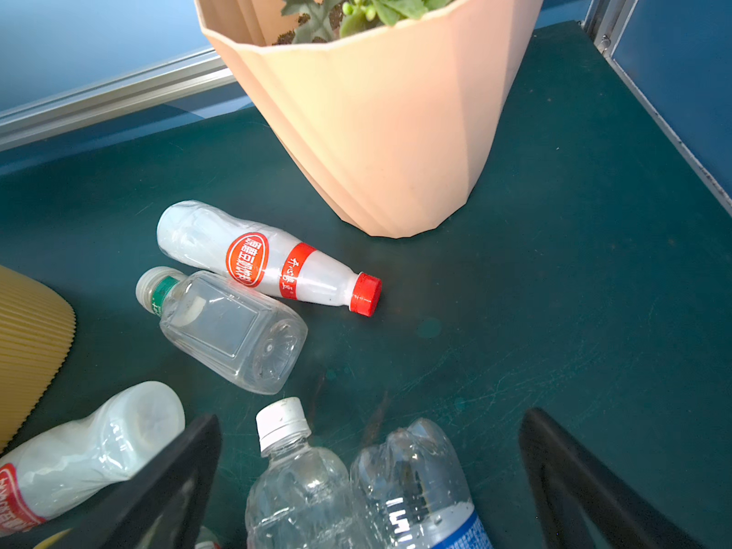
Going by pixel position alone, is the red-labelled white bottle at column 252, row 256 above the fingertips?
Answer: yes
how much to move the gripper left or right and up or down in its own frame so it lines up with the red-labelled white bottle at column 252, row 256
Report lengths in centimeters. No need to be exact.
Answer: 8 centimeters to the left / 3 centimeters down
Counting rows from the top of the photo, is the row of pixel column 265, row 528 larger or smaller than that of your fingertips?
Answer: larger
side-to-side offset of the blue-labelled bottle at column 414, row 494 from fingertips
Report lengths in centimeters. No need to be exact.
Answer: 3 centimeters to the right
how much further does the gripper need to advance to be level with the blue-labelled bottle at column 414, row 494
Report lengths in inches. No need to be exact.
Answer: 1 inch
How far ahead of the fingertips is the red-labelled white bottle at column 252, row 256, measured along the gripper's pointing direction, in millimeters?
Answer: 159 millimeters
